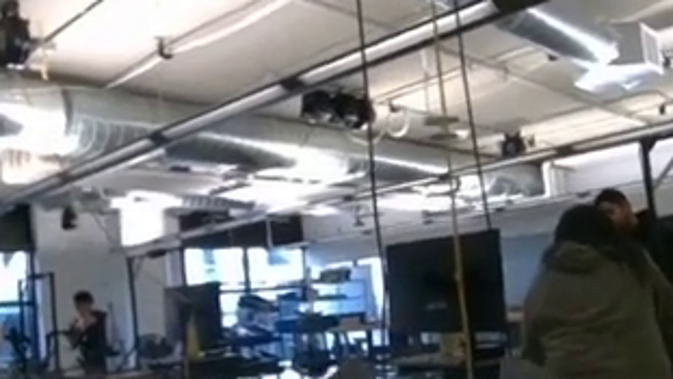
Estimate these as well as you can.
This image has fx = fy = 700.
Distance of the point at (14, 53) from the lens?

4.16 m

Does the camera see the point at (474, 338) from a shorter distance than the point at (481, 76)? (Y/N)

Y

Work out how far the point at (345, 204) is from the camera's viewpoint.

5.58 m

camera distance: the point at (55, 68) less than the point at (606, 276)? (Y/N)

N

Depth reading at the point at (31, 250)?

5.73 m

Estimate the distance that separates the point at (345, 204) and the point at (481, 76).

1.43 m

